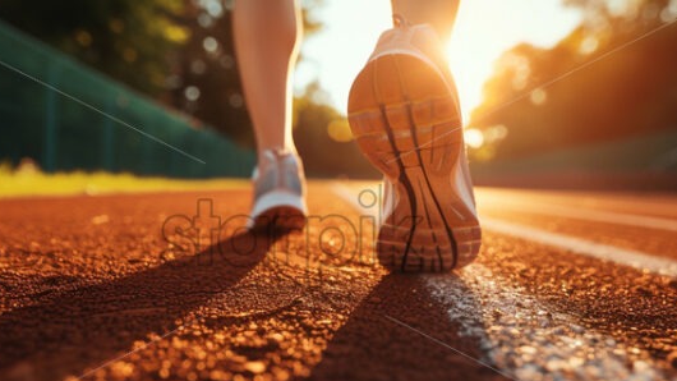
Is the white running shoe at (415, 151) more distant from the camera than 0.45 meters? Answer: yes
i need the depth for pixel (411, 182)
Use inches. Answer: Somewhere near 25.4 inches.
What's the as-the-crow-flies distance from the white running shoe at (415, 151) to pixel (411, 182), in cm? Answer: Around 3.1 centimeters.
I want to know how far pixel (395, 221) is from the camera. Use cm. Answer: Estimated at 65.1 centimeters.
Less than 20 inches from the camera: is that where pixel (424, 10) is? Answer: no
